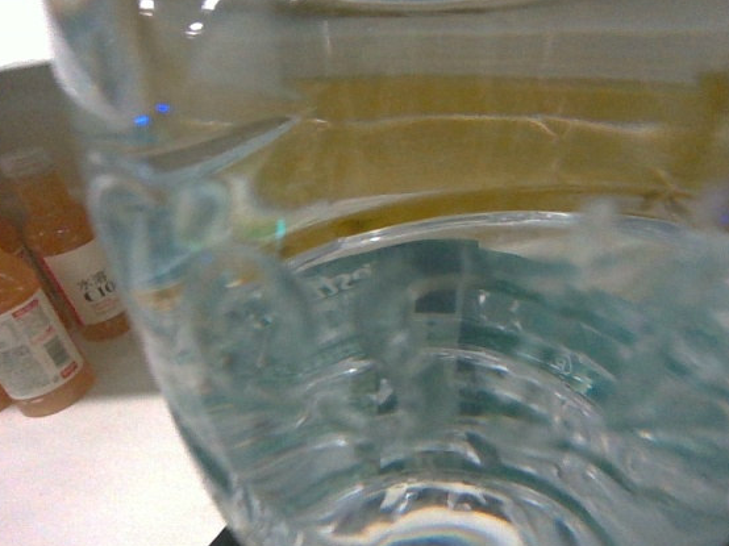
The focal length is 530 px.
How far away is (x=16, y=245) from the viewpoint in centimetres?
48.2

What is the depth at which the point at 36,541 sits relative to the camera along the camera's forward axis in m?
0.36

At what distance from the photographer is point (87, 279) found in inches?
20.17

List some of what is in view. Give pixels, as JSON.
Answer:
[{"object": "water", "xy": [446, 349]}]

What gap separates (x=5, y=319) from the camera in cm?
42.8

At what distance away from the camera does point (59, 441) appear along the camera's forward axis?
0.43 meters

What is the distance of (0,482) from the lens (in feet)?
1.33

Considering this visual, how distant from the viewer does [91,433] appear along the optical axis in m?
0.43

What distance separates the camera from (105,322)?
20.89 inches
